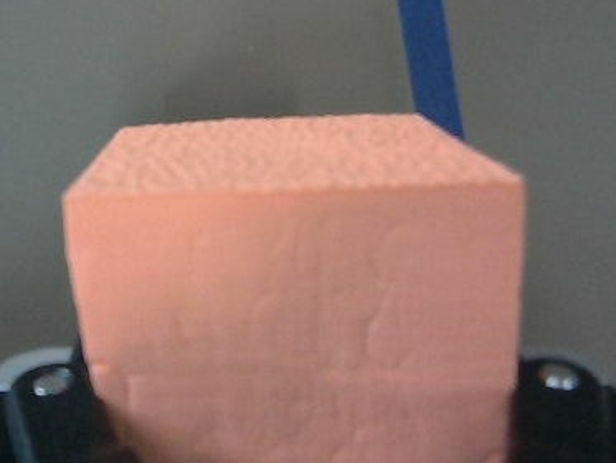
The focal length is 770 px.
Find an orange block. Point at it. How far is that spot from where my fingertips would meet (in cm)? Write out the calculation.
Where the fingertips would meet: at (280, 310), depth ≈ 15.9 cm
Orange block: at (298, 283), depth ≈ 10.0 cm
Ahead = object depth - fingertip depth = 10.0 - 15.9 = -5.9 cm
Right of the fingertips ≈ -0.2 cm
Down from the fingertips ≈ -1.8 cm
Total distance = √(ahead² + right² + down²) = √((-5.9)² + (-0.2)² + (-1.8)²) = 6.2 cm
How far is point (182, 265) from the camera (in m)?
0.100
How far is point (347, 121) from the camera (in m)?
0.144
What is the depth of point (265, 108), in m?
0.175
